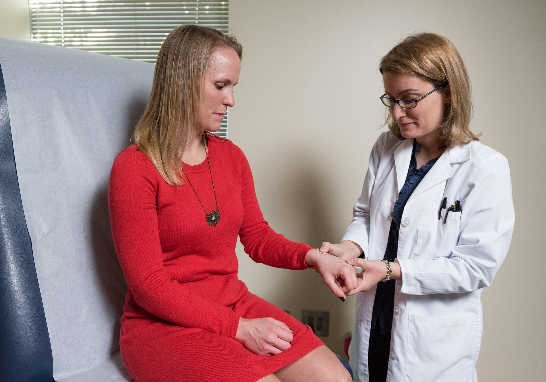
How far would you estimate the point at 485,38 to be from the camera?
1.63 metres

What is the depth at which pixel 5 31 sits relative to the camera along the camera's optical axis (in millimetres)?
2062

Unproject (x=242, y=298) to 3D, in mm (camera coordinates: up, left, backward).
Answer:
(-340, 95, -1171)

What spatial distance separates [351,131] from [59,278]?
133 centimetres

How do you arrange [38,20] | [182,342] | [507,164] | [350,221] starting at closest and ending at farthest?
1. [182,342]
2. [507,164]
3. [350,221]
4. [38,20]

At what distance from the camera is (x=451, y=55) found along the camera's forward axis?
108 cm

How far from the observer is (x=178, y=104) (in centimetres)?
104

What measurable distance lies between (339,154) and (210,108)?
0.87 m

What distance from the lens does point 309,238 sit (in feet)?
6.11

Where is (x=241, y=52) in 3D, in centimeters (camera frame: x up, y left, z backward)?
(44, 10, -119)

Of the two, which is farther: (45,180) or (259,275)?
(259,275)

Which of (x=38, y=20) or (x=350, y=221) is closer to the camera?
(x=350, y=221)

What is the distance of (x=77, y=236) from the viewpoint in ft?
3.54

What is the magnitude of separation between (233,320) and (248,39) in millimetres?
1320

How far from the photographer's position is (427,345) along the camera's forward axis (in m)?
1.10

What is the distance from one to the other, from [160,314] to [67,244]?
14.2 inches

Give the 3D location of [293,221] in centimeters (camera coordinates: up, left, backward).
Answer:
(-15, -10, -186)

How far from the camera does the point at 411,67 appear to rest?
107cm

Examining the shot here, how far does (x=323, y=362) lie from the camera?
3.18 feet

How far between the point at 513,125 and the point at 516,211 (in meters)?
0.40

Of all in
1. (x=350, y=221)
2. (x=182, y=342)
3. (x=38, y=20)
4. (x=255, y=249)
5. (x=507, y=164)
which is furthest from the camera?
(x=38, y=20)

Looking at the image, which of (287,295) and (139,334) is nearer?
(139,334)

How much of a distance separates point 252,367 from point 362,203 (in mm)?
783
